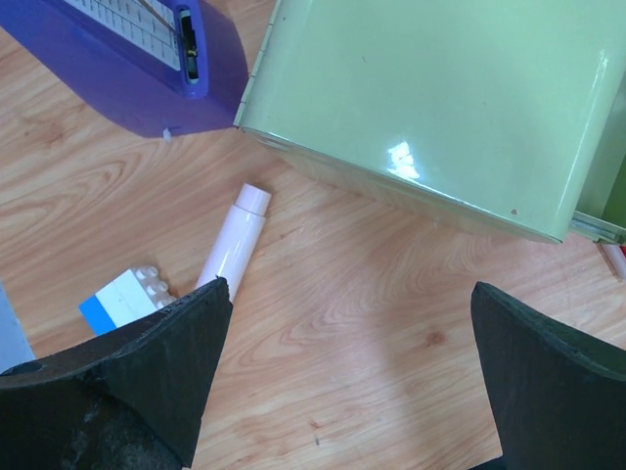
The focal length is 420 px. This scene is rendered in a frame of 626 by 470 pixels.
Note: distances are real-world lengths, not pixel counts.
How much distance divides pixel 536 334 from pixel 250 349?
12.50 inches

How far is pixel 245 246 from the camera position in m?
0.359

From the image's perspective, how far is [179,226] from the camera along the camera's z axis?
1.283 ft

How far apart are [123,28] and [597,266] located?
0.384 m

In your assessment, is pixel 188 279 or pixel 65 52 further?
pixel 188 279

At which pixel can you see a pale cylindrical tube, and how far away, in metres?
(237, 240), 0.355 metres

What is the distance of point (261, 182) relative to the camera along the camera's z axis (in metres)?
0.377

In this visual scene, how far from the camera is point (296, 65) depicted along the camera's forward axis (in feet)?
0.547

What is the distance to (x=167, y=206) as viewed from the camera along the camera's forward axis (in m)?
0.393

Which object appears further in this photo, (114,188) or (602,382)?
(114,188)

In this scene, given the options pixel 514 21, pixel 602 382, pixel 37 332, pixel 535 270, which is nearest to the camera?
pixel 602 382

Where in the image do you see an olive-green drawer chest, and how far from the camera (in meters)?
(441,98), 0.166 meters

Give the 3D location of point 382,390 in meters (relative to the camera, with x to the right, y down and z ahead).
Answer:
(0.061, 0.135, 0.361)

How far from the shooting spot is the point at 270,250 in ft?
1.236

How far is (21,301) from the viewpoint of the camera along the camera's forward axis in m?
0.419

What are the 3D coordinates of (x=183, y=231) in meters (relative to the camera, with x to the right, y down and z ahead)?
(-0.115, -0.003, 0.391)

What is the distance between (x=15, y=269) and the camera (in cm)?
42.0

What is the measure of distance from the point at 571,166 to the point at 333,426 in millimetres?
297

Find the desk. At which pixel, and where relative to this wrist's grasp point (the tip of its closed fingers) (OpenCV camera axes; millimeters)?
(363,393), offset (31, 119, 216)

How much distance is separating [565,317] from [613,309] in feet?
0.130
